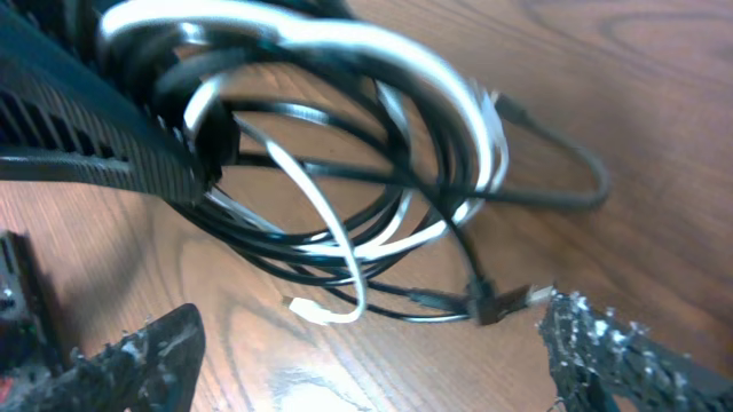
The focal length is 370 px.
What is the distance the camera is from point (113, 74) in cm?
7.8

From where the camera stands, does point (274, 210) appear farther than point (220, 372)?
Yes

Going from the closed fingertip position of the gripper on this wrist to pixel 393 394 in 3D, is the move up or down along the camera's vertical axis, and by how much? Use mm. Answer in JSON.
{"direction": "down", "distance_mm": 109}

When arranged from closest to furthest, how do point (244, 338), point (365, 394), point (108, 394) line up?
1. point (108, 394)
2. point (365, 394)
3. point (244, 338)

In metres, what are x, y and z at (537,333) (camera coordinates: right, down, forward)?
(0.127, 0.094, 0.268)

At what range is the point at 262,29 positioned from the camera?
0.235ft

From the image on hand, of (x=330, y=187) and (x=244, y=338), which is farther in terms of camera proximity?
(x=330, y=187)

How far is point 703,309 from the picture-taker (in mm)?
245

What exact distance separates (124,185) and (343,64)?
0.06 meters

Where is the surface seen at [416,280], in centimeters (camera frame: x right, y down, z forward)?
(4.5, 6.5, 31.5)

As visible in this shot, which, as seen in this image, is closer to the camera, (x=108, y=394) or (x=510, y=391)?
(x=108, y=394)

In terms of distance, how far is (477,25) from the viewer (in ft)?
1.42

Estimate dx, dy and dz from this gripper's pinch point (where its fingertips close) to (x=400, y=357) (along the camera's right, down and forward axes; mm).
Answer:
(29, 85, 195)

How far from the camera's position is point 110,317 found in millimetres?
400

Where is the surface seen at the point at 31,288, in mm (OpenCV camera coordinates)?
(-396, 102, 440)

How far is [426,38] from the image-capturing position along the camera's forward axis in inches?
17.79

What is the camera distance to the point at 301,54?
0.243ft

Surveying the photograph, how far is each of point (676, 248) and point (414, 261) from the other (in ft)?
0.63

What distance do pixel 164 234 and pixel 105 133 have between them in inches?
15.91

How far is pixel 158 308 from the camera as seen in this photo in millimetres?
385

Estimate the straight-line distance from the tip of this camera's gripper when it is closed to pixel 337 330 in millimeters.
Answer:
233

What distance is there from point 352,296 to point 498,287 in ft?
0.40

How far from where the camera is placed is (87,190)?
0.52 meters

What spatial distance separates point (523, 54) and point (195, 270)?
419mm

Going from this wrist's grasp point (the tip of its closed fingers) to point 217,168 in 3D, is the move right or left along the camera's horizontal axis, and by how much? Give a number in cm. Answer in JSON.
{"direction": "left", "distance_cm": 3.6}

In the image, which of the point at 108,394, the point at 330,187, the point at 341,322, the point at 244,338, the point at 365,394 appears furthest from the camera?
the point at 330,187

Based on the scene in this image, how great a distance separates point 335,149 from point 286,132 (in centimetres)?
7.6
